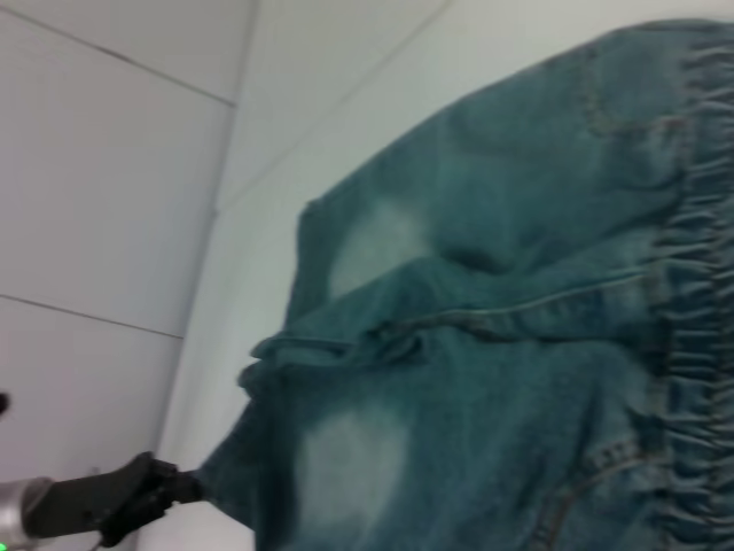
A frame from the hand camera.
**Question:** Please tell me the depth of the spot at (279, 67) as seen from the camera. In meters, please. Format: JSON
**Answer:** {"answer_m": 1.002}

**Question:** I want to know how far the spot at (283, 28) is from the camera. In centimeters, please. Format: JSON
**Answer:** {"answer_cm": 103.5}

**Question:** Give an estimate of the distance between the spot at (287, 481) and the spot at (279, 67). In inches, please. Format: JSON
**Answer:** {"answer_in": 25.0}

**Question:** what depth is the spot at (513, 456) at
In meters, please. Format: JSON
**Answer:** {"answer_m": 0.345}

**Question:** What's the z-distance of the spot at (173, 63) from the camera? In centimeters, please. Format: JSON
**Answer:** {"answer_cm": 112.2}

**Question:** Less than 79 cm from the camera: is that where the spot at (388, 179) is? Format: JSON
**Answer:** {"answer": true}

